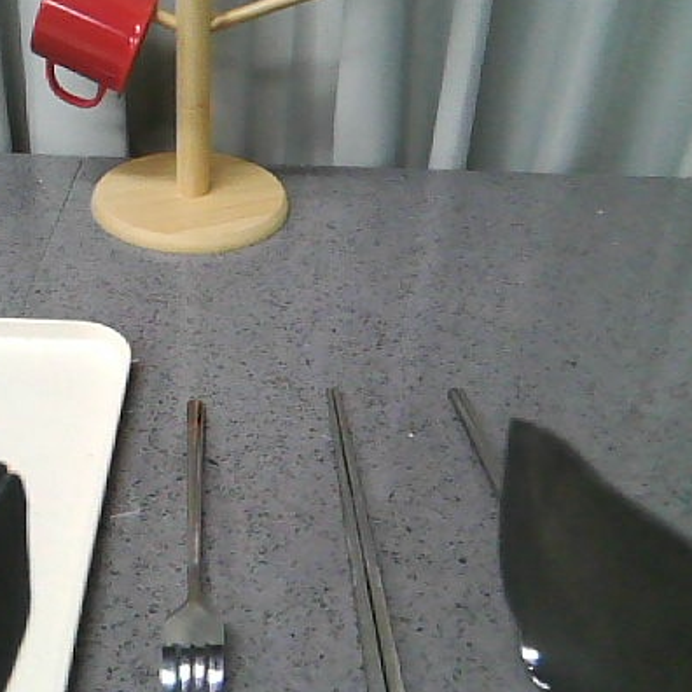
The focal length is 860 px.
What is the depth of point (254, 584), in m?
0.37
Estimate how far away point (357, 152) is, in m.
0.73
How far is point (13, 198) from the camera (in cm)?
65.3
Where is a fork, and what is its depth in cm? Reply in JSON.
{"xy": [191, 673], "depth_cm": 32.5}
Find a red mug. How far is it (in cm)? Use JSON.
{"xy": [93, 21], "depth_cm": 56.9}
